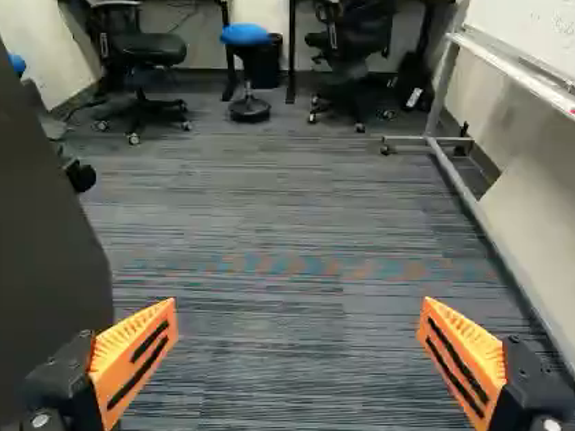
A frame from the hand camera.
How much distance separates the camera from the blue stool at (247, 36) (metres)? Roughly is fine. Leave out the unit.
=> 2.1
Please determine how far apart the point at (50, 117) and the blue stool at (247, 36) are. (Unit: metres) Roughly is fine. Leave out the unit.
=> 1.5
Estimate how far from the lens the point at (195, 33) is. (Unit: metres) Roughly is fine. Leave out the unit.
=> 3.1
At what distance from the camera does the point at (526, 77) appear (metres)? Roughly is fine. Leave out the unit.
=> 1.1
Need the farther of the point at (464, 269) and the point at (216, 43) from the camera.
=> point at (216, 43)
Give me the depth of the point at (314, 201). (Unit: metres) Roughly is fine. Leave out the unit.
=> 1.7
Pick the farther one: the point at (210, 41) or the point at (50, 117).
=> point at (210, 41)
